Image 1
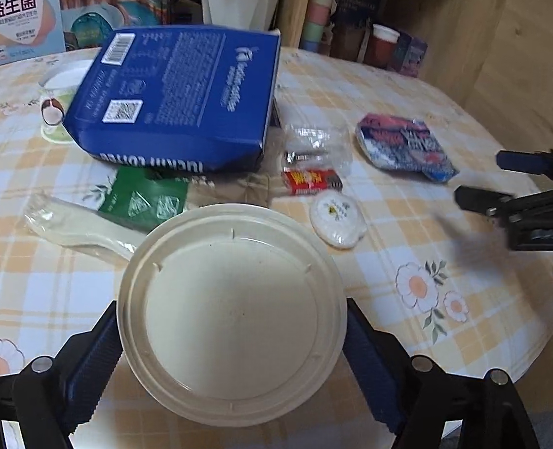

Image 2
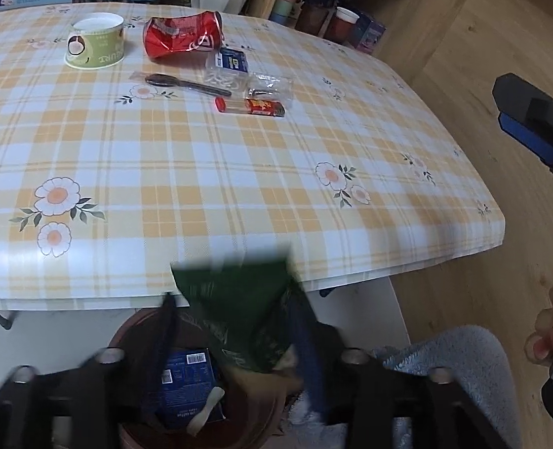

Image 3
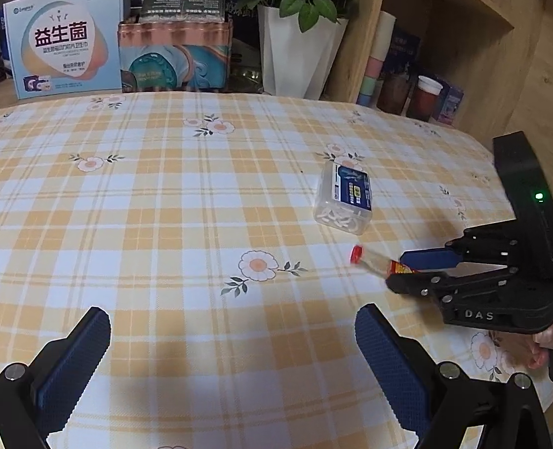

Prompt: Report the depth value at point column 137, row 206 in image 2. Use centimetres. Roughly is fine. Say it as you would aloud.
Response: Twenty-one centimetres.

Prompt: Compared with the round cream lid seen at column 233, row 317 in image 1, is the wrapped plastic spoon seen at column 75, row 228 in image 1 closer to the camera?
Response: Nope.

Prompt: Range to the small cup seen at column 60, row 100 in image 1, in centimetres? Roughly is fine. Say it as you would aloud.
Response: Nineteen centimetres.

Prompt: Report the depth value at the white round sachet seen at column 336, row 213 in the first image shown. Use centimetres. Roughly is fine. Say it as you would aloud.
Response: Twenty-one centimetres.

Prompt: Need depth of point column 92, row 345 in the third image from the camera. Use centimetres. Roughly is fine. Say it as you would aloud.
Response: Eight centimetres.

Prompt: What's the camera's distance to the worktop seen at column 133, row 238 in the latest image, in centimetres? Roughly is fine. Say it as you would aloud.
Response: Twenty-three centimetres.

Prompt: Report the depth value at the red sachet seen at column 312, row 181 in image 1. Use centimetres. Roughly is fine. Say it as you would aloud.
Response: Twenty-three centimetres.

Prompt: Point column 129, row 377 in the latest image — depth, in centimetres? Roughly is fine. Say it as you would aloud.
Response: Fifteen centimetres.

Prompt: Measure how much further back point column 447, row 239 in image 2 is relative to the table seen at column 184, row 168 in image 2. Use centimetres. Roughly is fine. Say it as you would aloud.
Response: Twelve centimetres.

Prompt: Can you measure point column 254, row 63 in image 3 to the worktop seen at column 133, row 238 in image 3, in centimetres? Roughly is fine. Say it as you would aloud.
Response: Sixty-four centimetres.

